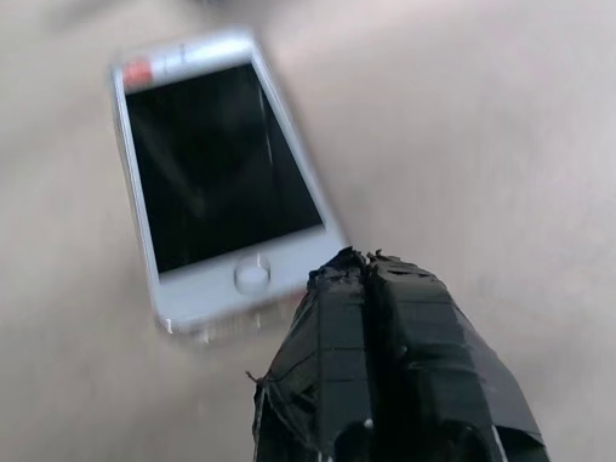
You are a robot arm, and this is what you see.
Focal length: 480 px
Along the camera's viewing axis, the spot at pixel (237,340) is 0.139 m out.
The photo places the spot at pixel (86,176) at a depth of 0.168 m.
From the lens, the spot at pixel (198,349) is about 0.138 m away.
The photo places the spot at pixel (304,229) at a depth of 0.154 m.
